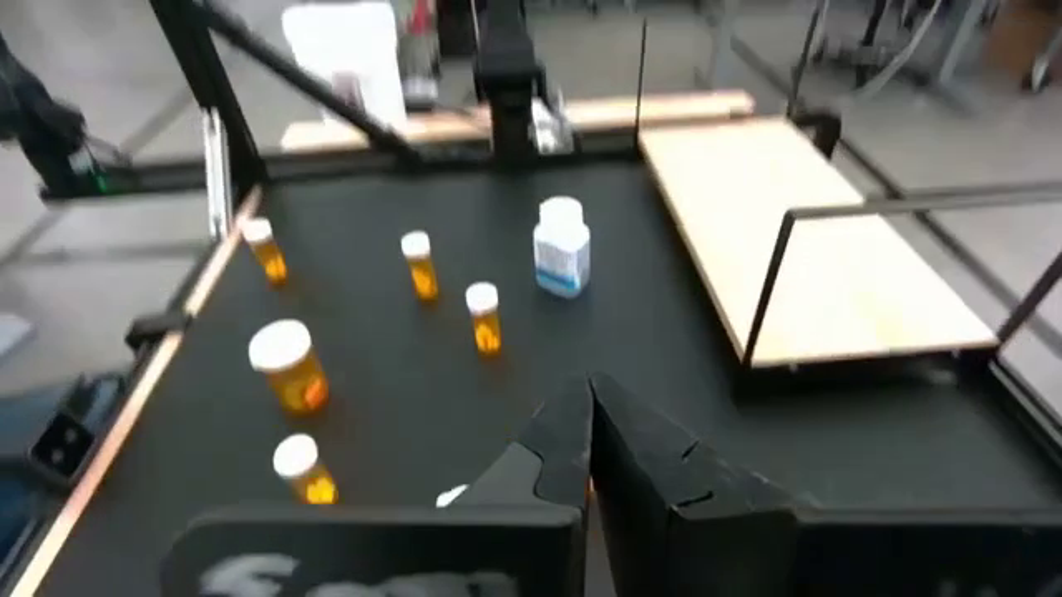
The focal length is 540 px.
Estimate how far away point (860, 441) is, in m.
0.402
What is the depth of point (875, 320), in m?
0.430
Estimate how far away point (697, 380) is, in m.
0.451
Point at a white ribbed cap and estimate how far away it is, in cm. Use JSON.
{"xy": [482, 296], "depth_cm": 45.2}
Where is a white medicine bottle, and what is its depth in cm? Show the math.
Position in the image: (561, 232)
Edges: (561, 196), (561, 296)
Span in the image = 296 − 196 = 100 px
Physical span ≈ 9.7 cm
Depth = focal length × physical span ÷ span in the image = 540 × 9.7 ÷ 100 = 52.4 cm
